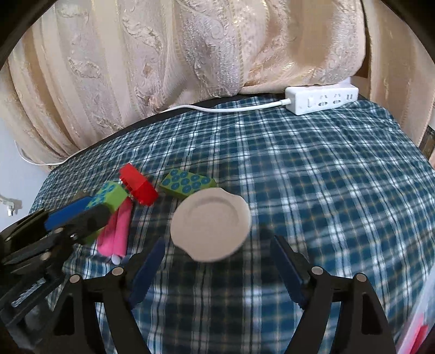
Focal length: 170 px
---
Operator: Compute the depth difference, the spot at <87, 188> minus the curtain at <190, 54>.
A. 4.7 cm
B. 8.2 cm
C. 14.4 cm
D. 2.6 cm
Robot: A
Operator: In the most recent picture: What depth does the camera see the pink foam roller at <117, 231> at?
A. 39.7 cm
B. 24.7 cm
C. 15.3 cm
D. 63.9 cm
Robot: C
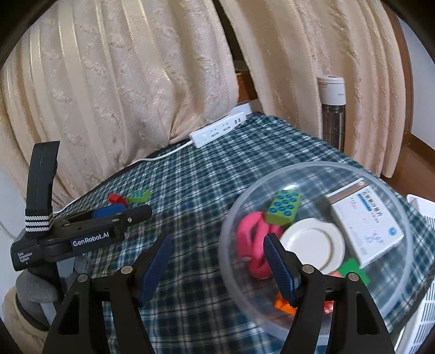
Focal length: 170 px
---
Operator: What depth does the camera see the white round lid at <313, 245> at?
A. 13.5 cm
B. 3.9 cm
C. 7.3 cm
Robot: A
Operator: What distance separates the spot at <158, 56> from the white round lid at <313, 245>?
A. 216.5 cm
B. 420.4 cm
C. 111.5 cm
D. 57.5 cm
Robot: D
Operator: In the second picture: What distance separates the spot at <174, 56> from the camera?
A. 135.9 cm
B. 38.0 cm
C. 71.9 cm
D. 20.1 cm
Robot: B
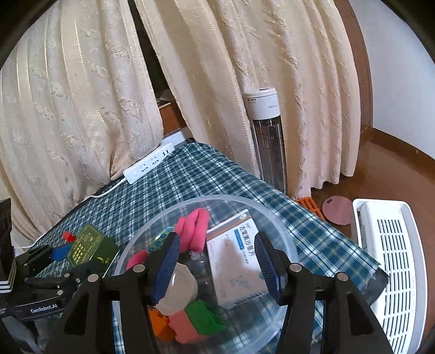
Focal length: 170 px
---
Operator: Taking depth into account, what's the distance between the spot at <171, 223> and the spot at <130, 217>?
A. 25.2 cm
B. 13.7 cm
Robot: B
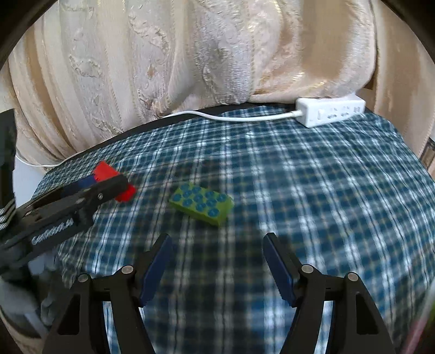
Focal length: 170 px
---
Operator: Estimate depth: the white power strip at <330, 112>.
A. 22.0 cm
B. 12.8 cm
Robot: A
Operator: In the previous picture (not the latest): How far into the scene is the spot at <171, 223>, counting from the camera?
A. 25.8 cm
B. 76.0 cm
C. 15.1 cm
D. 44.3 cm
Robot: A
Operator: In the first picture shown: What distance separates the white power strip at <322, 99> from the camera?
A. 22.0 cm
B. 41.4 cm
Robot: A
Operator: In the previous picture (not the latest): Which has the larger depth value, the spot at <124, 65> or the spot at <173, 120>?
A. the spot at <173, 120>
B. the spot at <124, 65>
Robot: A
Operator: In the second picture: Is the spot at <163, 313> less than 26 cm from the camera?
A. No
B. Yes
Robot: B
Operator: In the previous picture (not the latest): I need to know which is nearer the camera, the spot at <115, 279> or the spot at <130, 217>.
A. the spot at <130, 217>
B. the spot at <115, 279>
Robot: B
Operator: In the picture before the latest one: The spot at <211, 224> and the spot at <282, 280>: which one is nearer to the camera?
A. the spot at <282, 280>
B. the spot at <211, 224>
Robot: A
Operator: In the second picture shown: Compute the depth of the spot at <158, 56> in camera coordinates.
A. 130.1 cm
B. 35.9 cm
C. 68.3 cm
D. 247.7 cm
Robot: B
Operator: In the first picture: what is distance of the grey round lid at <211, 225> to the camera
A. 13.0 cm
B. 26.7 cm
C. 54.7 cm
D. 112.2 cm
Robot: A
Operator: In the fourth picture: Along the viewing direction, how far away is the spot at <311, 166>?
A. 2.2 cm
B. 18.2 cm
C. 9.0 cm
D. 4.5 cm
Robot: B
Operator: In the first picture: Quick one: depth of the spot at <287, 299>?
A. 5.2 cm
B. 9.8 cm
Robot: B
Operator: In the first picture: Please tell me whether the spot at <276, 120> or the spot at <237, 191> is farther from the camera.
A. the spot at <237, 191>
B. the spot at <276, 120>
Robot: B
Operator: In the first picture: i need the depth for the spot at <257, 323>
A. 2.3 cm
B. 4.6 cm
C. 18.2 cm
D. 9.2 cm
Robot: D
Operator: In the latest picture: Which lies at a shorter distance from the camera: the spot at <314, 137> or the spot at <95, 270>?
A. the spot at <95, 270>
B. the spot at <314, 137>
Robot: A
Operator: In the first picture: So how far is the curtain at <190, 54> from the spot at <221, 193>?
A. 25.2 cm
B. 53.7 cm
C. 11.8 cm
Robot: A
